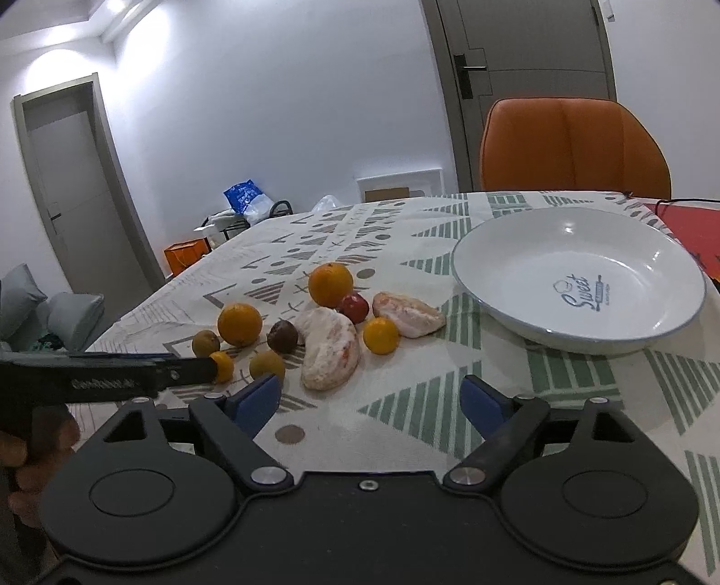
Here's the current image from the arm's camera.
Prompt: Tell me the distance from the camera to the surface at (x=284, y=449).
Response: about 17.7cm

Prompt: Depth to the pomelo segment seen at (x=330, y=353), please.
Response: about 22.2cm

Prompt: Give the depth of the bowl seen at (x=577, y=278) relative to the camera.
Response: about 24.2cm

Prompt: What's the depth to the surface at (x=428, y=93)?
Response: about 143.3cm

Prompt: Is distance camera to the surface at (x=529, y=145) smaller than 100cm? Answer yes or no.
Response: yes

Prompt: What depth would a depth sensor at the camera report for the surface at (x=294, y=247)?
Response: about 46.7cm

Prompt: Which sits in front relative to the camera, the surface at (x=513, y=430) or the surface at (x=188, y=258)?
Response: the surface at (x=513, y=430)

